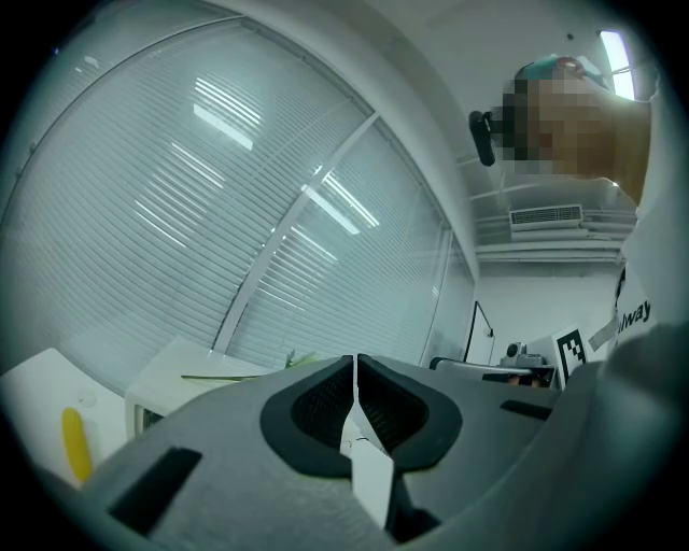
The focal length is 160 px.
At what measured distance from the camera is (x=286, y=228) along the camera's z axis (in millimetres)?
482

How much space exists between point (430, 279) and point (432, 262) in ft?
0.411

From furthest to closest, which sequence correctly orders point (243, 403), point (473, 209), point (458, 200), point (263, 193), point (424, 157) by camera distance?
point (473, 209)
point (458, 200)
point (424, 157)
point (263, 193)
point (243, 403)

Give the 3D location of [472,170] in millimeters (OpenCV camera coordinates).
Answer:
(1649, -1412, 1632)

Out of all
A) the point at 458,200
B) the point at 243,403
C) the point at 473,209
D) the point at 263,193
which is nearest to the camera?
the point at 243,403

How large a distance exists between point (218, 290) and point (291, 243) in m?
0.253

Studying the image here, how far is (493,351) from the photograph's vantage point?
1320 millimetres

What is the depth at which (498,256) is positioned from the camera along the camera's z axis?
195.8cm

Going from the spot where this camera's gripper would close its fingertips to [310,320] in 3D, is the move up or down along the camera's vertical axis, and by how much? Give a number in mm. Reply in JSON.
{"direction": "down", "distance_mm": 95}

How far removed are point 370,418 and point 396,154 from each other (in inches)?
47.18

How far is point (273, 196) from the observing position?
45.6cm

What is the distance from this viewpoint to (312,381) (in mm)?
69

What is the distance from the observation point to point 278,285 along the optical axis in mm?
469

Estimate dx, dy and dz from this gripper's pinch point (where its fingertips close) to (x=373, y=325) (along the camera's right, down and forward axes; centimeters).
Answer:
(10.1, 16.7, 59.1)

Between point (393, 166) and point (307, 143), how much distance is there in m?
0.543

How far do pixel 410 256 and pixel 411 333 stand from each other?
44.5 centimetres

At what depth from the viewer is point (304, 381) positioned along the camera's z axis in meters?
0.068

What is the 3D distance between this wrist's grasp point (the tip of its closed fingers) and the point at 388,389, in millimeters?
41

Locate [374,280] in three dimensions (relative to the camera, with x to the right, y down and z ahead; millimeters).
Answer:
(113, 19, 706)

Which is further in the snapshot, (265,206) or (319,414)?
(265,206)

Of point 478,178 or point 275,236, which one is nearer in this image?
point 275,236

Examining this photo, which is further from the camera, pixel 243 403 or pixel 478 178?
pixel 478 178

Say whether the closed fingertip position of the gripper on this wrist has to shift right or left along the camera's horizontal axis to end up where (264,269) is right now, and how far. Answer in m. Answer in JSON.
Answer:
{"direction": "left", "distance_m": 0.252}

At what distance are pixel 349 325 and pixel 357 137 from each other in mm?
889

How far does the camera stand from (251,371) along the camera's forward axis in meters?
0.363

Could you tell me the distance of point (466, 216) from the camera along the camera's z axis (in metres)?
1.668

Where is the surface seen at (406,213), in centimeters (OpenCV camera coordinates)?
(33.4, -36.1, 87.5)
